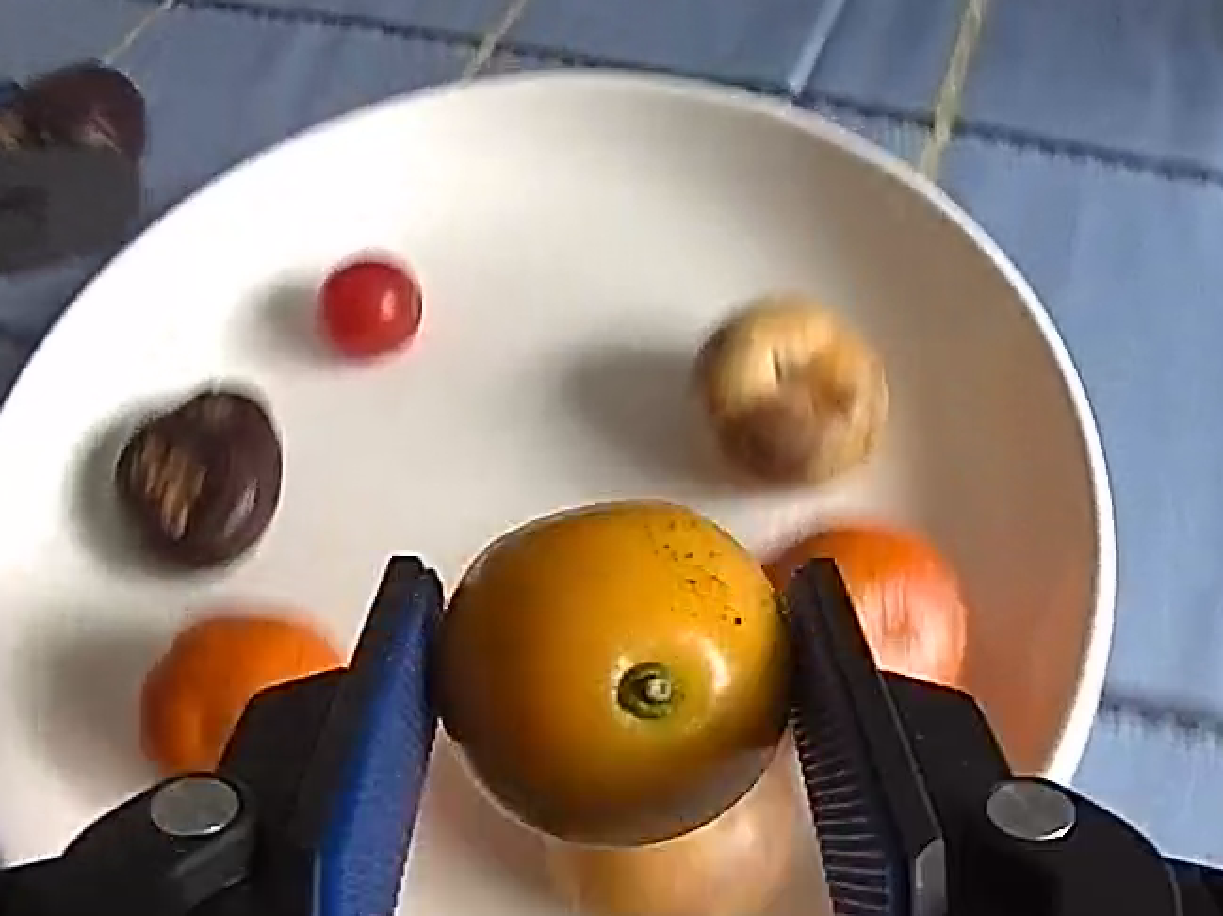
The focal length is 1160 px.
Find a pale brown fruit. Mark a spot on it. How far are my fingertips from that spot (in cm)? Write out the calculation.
Where the fingertips would meet: pixel (628, 618), depth ≈ 12.9 cm
Pale brown fruit: pixel (792, 409), depth ≈ 23.8 cm
Ahead = object depth − fingertip depth = 23.8 − 12.9 = 10.9 cm
Right of the fingertips ≈ 3.5 cm
Down from the fingertips ≈ -1.3 cm
Total distance = √(ahead² + right² + down²) = √(10.9² + 3.5² + (-1.3)²) = 11.5 cm
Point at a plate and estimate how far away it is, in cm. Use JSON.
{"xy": [1009, 315], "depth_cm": 25.0}
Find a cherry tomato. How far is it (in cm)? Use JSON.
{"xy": [368, 306], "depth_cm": 28.3}
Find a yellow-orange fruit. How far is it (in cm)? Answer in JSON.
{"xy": [617, 673], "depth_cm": 10.3}
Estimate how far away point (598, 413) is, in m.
0.280
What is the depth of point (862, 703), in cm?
9.6
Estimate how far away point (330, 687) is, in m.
0.098
